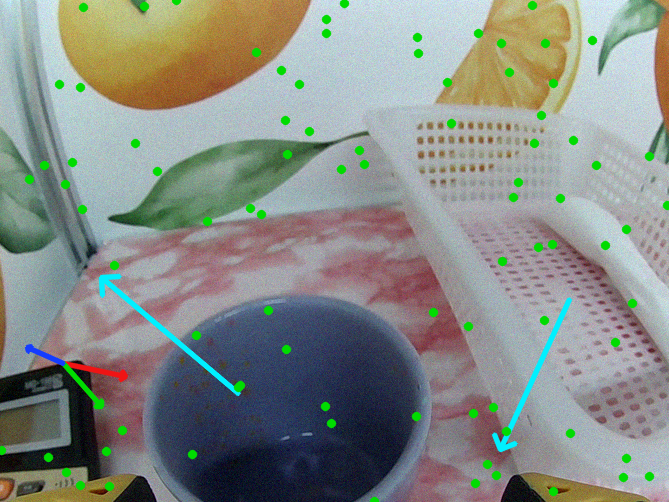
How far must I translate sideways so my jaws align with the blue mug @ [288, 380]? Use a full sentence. Measured sideways from the fingers, the position of the blue mug @ [288, 380] is 0.7 centimeters left.
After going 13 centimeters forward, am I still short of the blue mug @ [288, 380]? Nope
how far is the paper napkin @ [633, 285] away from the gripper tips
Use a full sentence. The Euclidean distance from the gripper fingertips to the paper napkin @ [633, 285] is 27.0 centimeters.
